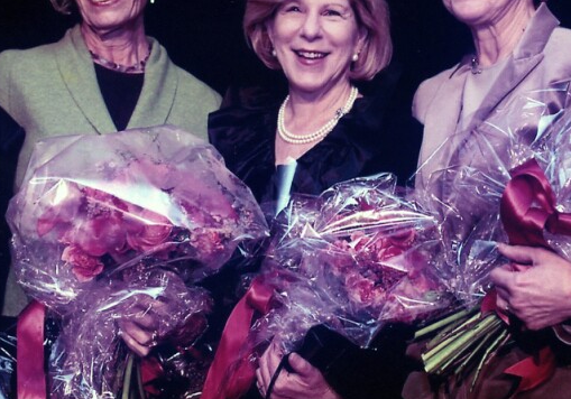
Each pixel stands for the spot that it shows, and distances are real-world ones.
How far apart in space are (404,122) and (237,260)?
0.55m

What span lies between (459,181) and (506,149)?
132mm

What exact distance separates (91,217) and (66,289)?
0.61 ft

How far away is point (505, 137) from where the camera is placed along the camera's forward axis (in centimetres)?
223

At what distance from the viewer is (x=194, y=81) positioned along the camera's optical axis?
2.33 metres

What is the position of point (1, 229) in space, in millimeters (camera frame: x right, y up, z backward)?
(-712, -76, -2247)

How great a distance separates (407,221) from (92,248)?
2.42 ft

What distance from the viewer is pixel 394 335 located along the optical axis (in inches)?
86.7

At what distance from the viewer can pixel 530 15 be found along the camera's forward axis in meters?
2.32

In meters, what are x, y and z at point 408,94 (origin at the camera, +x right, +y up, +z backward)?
(0.31, 0.27, -2.32)

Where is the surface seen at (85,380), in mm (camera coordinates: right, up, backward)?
(-473, -429, -2154)

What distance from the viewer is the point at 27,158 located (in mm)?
2252

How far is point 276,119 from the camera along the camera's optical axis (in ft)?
7.63

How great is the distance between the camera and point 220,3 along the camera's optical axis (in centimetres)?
233

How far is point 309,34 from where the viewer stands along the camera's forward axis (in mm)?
2287

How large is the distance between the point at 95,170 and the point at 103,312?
0.33 m

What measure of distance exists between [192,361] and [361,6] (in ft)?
3.20

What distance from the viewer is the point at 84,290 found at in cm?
211
